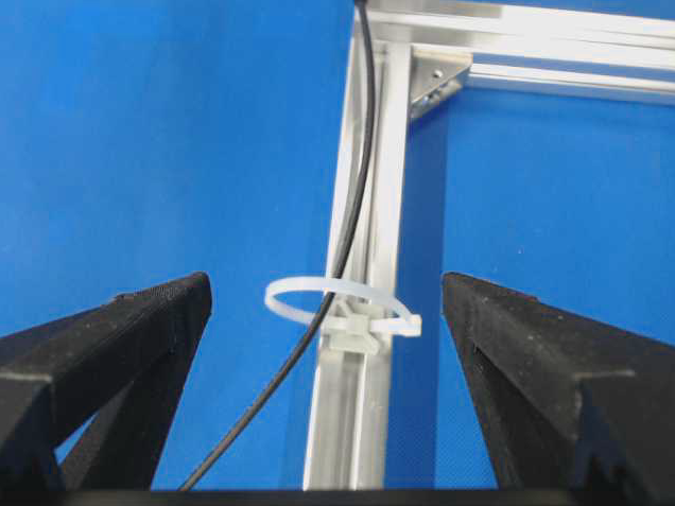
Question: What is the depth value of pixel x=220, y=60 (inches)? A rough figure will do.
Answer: approximately 14 in

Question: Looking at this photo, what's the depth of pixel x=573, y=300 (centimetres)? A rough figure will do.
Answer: approximately 31 cm

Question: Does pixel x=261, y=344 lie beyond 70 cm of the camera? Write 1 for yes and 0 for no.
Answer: 0

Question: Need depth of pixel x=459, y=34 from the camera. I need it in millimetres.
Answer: approximately 337 mm

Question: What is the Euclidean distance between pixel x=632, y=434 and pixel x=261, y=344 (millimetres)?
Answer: approximately 234 mm

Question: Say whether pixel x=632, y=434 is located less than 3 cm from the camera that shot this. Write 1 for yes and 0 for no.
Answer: 0

